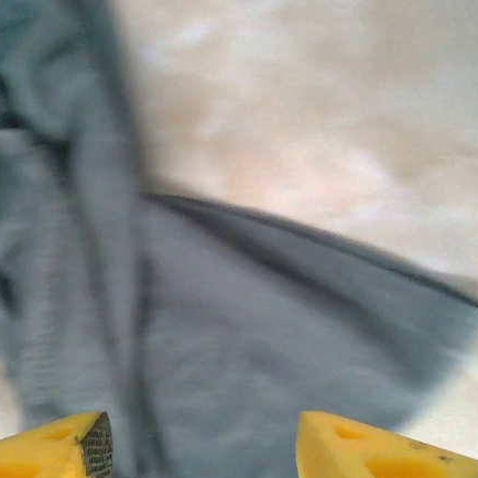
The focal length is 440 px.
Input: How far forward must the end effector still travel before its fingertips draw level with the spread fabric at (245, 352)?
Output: Around 12.0 cm forward.
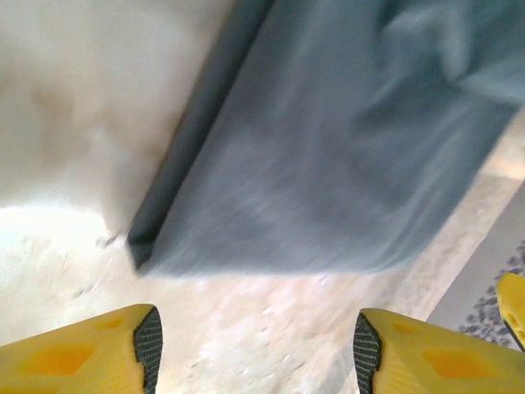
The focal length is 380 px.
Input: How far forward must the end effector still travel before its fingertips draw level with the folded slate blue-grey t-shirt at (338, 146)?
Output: Around 7.9 cm forward.
